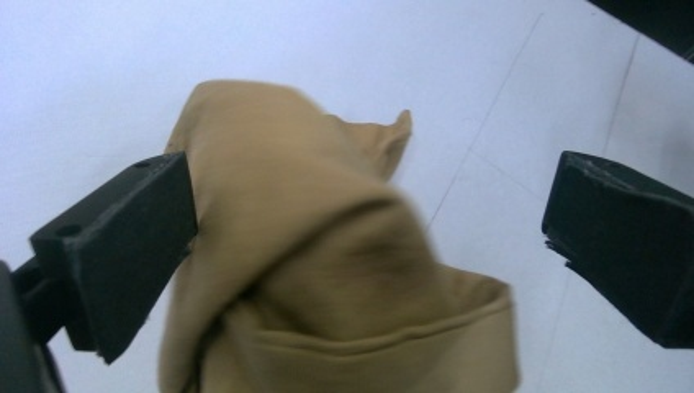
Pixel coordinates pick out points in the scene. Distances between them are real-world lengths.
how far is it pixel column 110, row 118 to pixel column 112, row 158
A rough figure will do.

~25 mm.

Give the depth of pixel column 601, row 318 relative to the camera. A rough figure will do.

~216 mm.

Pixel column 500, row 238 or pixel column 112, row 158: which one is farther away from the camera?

Pixel column 500, row 238.

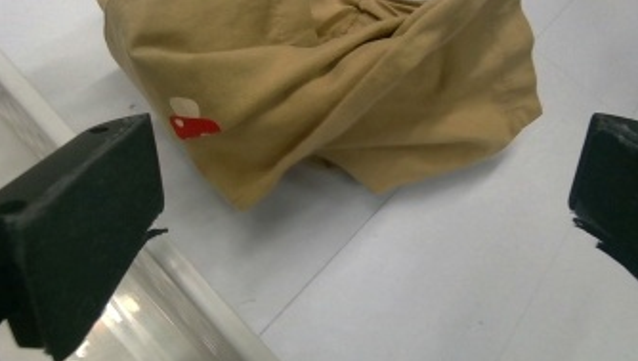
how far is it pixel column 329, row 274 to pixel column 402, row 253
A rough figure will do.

~40 mm.

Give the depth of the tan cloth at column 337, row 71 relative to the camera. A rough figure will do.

~162 mm.

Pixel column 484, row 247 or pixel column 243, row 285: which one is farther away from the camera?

Pixel column 484, row 247.

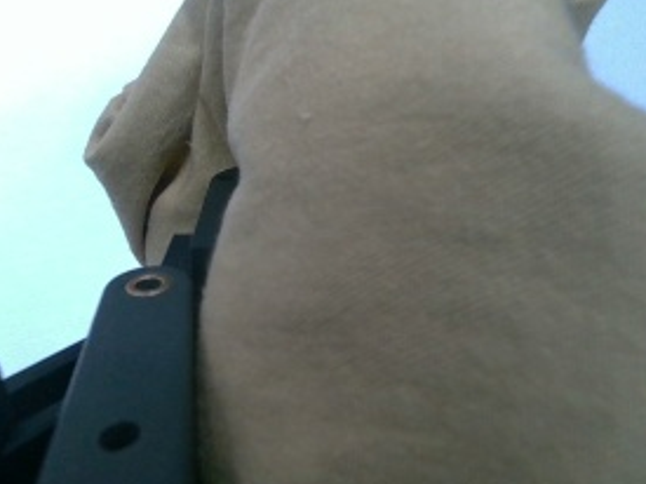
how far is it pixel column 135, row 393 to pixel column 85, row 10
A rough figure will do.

~288 mm.

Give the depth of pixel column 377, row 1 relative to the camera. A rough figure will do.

~70 mm.

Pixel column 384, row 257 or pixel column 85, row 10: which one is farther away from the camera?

Pixel column 85, row 10.

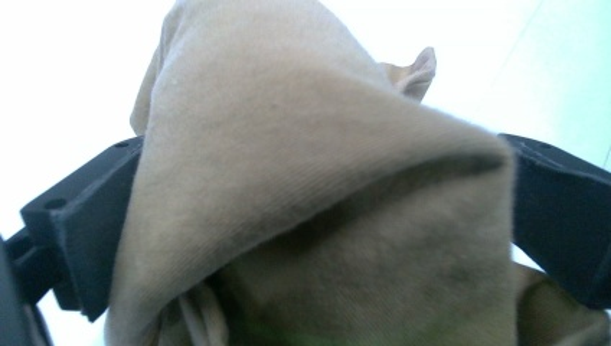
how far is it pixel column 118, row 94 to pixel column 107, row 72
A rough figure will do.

~13 mm.

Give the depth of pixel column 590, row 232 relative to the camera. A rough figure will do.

~66 mm.

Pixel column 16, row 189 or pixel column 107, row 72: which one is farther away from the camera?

Pixel column 107, row 72.

